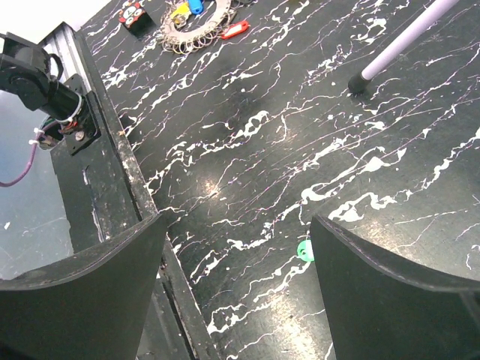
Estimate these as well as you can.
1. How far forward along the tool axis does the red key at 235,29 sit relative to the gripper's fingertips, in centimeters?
41.3 centimeters
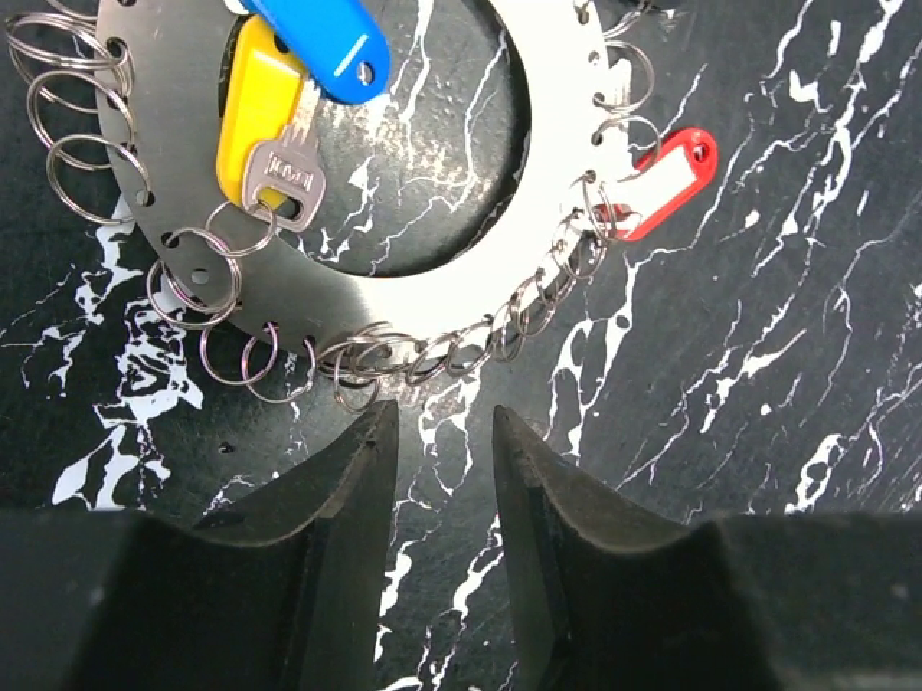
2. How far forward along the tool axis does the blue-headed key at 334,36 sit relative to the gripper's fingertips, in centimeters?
6.9 centimeters
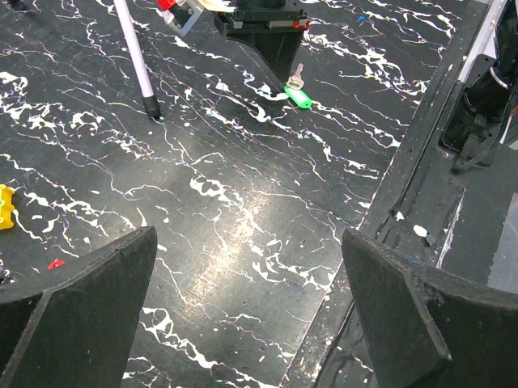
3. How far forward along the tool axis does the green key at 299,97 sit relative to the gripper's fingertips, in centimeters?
31.1 centimeters
